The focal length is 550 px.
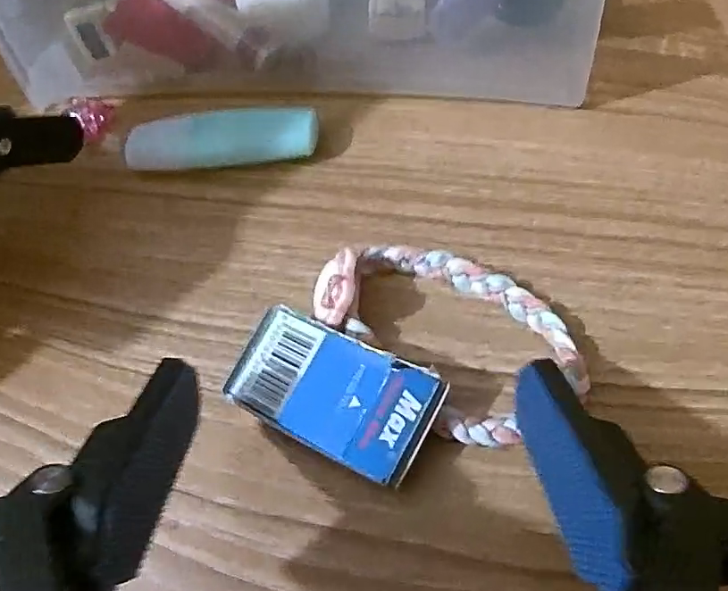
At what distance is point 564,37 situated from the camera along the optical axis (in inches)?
6.17

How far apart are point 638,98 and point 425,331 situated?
0.126m

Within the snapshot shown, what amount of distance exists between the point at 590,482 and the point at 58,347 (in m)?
0.155

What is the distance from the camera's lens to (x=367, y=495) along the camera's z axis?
0.124 meters

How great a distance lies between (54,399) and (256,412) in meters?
0.070

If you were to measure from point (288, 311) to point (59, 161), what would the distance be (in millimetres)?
122

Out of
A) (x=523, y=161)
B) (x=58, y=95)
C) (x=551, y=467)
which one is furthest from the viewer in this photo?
(x=58, y=95)

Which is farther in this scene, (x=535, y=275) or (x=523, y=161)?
(x=523, y=161)

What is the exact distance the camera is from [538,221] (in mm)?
159

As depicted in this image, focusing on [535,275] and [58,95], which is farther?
[58,95]

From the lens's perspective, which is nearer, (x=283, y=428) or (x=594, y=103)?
(x=283, y=428)

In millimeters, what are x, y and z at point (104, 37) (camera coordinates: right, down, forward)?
(-107, -104, 191)

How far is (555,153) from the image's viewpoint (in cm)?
17.3

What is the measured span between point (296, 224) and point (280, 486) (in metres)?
0.081

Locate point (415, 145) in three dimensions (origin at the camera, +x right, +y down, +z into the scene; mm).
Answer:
(18, -51, 182)

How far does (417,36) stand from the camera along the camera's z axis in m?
0.169

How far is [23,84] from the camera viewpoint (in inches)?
8.50

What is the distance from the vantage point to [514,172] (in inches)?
6.70

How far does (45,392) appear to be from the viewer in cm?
14.9

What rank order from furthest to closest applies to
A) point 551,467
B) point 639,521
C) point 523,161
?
point 523,161, point 551,467, point 639,521

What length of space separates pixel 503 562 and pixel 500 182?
0.370ft

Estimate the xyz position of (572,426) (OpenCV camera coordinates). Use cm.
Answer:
(3.6, 2.3, 8.9)

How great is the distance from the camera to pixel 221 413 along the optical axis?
0.140m
